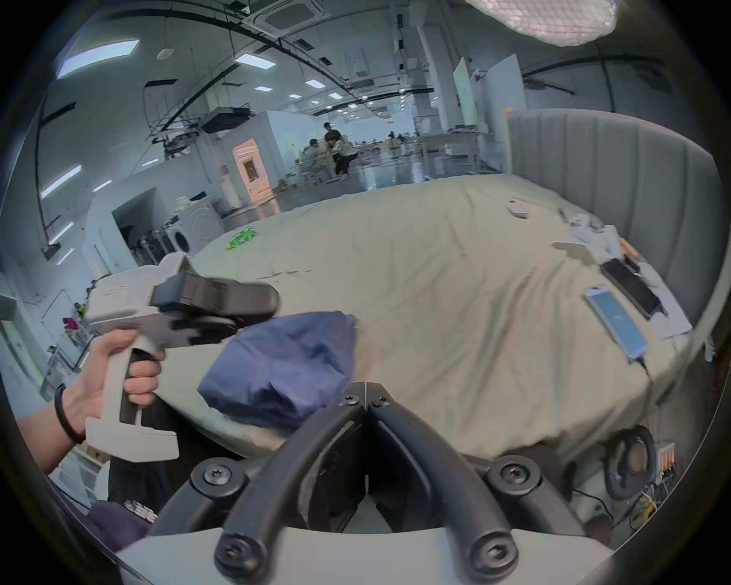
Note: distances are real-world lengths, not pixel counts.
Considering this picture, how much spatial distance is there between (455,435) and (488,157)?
456.8 cm

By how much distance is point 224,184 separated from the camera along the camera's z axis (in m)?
5.948

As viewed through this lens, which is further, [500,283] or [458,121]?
[458,121]

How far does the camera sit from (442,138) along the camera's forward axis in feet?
7.946

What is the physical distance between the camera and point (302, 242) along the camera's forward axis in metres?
0.665

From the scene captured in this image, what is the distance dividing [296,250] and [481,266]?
498mm

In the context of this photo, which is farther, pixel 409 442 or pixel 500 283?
pixel 500 283

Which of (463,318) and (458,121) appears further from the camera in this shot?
(458,121)

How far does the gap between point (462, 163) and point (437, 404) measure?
5138mm

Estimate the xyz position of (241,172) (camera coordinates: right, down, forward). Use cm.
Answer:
(-436.8, -424.8, 605.3)

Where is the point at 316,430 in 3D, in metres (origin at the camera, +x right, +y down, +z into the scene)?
(-0.018, 0.050, 0.067)

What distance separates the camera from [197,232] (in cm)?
217.8

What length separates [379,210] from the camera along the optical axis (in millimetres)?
733

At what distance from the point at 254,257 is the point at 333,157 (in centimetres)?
528.7

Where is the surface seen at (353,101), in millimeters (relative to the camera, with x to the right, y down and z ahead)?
(-381, -6121, 5154)

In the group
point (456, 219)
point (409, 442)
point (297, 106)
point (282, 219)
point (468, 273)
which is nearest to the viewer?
point (409, 442)

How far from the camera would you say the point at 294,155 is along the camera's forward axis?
19.958ft

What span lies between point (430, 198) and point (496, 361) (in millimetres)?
666

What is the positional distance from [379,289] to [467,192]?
617 mm

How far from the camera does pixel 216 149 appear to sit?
5342 millimetres

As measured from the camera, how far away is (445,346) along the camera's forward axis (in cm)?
26.2

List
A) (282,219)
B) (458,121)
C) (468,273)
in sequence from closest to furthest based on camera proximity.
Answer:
(468,273) → (282,219) → (458,121)

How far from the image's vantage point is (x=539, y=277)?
11.97 inches
